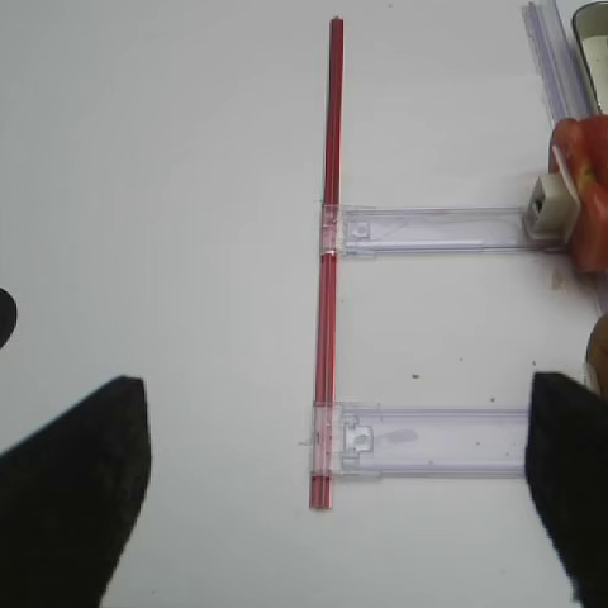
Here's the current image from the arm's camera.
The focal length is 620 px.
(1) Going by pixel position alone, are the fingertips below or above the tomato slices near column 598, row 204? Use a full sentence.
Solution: In the frame, the fingertips are below the tomato slices near column 598, row 204.
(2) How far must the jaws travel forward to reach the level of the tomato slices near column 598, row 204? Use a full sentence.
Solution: Moving straight along its axis, the tool tip reaches the level of the tomato slices near column 598, row 204 after 8.7in.
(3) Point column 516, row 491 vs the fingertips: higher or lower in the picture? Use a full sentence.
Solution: In the picture, point column 516, row 491 appears lower than the fingertips.
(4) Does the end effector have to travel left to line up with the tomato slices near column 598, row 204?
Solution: No.
